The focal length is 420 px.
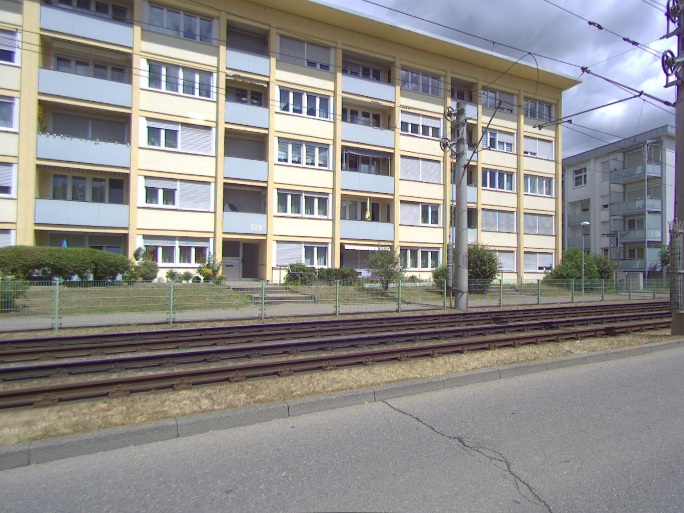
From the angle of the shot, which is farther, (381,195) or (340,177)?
(381,195)

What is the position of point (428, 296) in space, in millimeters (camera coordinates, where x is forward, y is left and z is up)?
(19205, -4003, -1760)

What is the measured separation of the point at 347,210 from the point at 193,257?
8.97m

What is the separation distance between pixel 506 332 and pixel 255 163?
16.0 m

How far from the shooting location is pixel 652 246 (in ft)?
124

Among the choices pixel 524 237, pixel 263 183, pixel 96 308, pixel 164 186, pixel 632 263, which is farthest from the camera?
pixel 632 263

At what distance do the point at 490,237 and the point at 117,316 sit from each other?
23056mm

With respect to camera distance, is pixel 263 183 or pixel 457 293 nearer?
pixel 457 293

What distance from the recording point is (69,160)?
18.3m

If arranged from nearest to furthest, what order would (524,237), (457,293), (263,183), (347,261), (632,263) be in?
(457,293) < (263,183) < (347,261) < (524,237) < (632,263)

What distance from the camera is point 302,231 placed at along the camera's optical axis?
74.1ft

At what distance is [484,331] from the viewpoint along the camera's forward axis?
10536 mm

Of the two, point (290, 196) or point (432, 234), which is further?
point (432, 234)

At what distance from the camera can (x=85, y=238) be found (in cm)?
1942

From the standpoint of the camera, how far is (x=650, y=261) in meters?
37.5

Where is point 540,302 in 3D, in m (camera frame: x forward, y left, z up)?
(17.99, -8.58, -1.93)

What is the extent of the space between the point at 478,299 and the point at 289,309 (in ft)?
31.2

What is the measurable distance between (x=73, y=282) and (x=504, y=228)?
81.1 feet

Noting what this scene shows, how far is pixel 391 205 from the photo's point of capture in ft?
81.2

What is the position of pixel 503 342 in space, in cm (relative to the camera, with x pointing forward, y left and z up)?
(896, -349, -177)

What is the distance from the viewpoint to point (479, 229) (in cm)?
2738

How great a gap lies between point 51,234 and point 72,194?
1.93 meters

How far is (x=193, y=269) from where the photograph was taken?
20.3m
